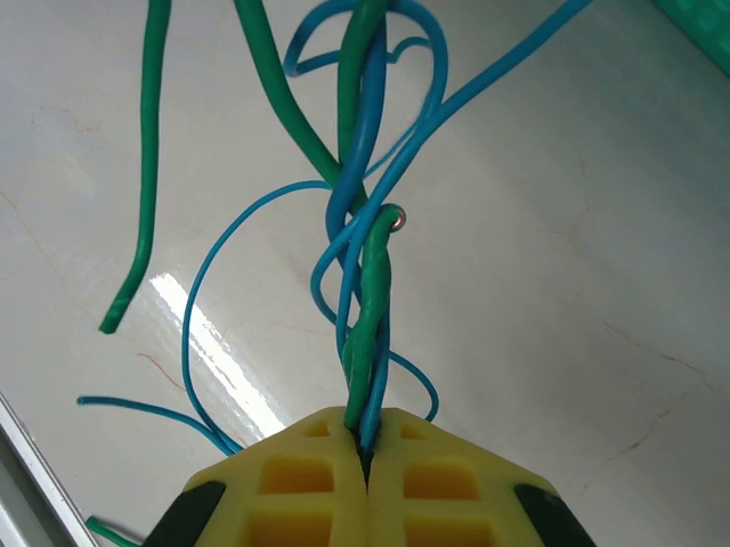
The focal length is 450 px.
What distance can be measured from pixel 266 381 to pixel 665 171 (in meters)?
0.176

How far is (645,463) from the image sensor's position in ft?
0.529

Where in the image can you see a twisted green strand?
[371,291]

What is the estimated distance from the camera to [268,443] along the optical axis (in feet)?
0.247

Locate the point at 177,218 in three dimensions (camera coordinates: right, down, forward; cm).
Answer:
(-8.1, -2.4, 19.6)

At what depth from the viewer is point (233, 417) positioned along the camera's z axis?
18.4 cm

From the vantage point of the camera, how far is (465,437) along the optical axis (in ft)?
0.560

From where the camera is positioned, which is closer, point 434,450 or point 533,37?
point 434,450

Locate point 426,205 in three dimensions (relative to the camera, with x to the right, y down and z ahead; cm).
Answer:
(2.5, -2.7, 18.0)

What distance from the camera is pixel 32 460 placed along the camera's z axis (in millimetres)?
195

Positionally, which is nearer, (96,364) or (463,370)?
(463,370)

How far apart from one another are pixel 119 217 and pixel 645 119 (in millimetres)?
223

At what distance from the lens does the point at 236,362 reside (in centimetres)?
18.6

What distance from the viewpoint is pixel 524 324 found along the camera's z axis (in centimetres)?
17.1

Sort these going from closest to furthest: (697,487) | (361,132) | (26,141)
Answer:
(361,132) < (697,487) < (26,141)

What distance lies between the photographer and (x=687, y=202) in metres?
0.166

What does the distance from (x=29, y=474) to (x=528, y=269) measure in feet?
0.757

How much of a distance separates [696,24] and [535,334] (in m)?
0.126
